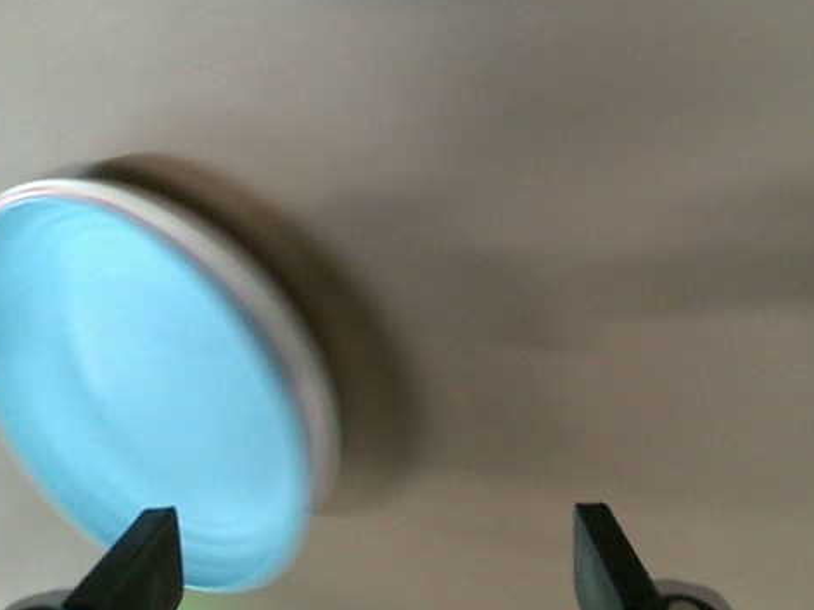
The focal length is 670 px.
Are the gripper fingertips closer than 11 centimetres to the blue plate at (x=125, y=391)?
No.
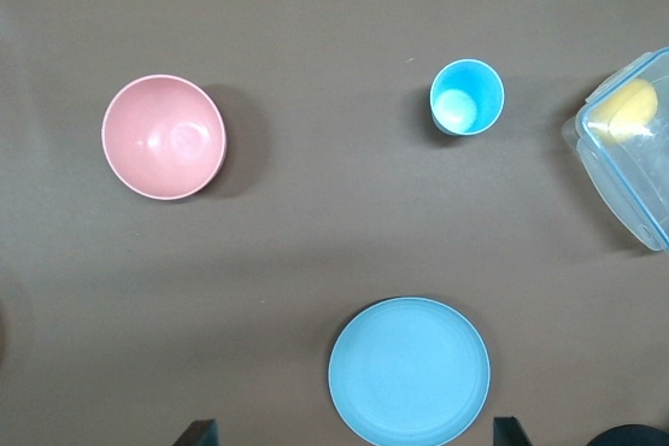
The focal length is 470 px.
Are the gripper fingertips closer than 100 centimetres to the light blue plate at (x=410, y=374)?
Yes.
